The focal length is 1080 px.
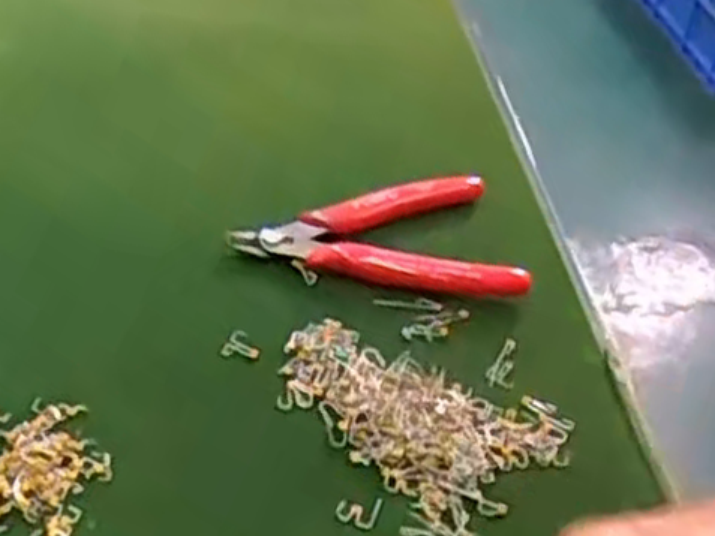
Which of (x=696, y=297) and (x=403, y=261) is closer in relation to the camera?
(x=403, y=261)

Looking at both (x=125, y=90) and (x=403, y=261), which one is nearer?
(x=403, y=261)

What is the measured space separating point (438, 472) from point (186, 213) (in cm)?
16.6

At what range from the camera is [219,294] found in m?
0.431

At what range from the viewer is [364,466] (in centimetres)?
37.4

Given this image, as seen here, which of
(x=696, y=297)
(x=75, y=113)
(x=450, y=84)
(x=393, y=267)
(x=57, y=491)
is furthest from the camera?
(x=696, y=297)

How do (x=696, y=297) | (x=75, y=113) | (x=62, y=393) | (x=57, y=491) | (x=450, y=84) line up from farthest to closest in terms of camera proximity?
(x=696, y=297), (x=450, y=84), (x=75, y=113), (x=62, y=393), (x=57, y=491)

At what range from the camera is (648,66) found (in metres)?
2.247

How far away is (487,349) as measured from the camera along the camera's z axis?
17.12 inches

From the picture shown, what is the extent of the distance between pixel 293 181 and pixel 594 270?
123.1cm

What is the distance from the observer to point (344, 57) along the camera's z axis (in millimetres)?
593

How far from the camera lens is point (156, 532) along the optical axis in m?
0.345

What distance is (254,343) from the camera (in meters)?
0.412

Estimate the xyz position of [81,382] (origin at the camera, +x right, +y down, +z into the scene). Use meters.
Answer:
(-0.098, 0.041, 0.389)

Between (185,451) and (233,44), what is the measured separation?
11.77 inches

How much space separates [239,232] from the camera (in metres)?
0.457

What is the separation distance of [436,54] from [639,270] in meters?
1.158

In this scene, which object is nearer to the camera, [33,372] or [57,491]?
[57,491]

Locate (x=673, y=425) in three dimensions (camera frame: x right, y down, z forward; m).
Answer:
(0.436, 0.218, 1.483)

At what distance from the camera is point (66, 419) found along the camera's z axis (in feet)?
1.228

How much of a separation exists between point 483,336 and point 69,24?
1.015 ft

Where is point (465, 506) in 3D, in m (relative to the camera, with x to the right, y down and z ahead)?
(0.036, 0.080, 0.364)

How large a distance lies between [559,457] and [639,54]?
202.3cm
